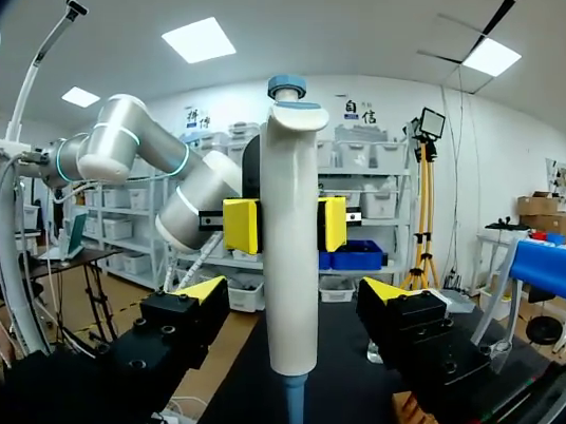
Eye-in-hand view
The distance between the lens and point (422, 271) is 5 feet.
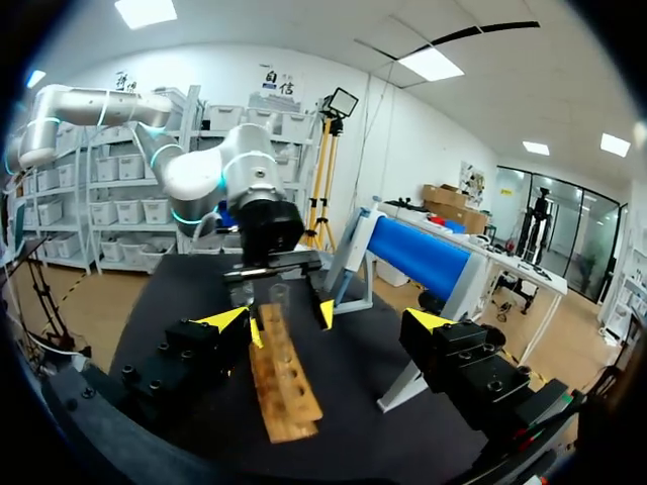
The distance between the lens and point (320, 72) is 7 feet.
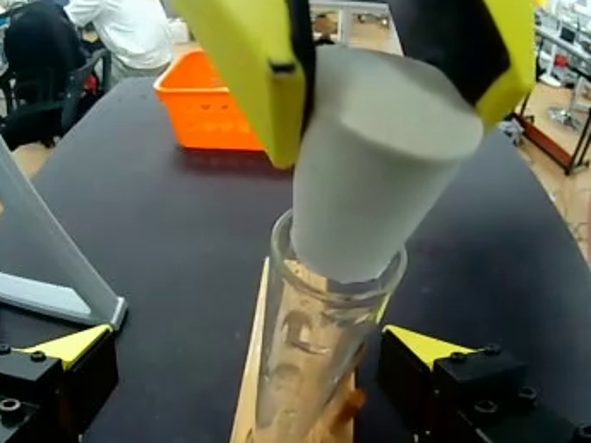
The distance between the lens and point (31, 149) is 6 feet.
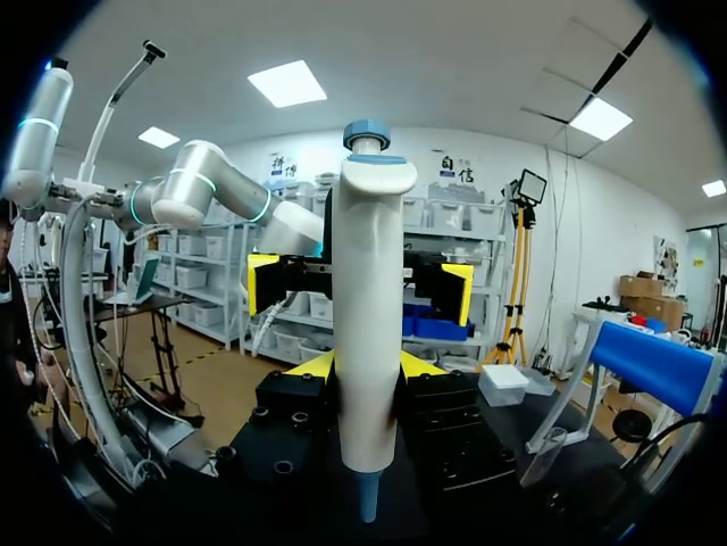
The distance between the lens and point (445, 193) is 7 feet.
